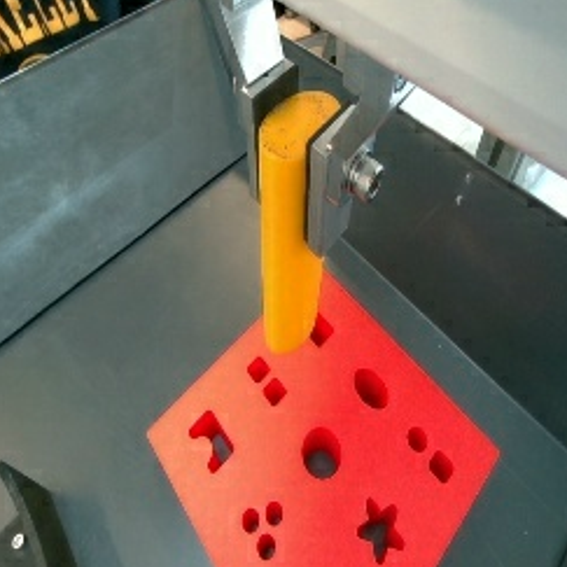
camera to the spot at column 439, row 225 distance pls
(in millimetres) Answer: 400mm
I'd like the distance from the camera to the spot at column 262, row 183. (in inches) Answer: 5.1in
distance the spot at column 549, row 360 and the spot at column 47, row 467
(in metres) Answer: 0.516m
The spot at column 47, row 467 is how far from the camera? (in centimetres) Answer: 37.5cm
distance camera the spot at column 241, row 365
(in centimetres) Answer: 36.9cm
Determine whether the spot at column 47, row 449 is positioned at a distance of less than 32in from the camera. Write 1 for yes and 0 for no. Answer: 1
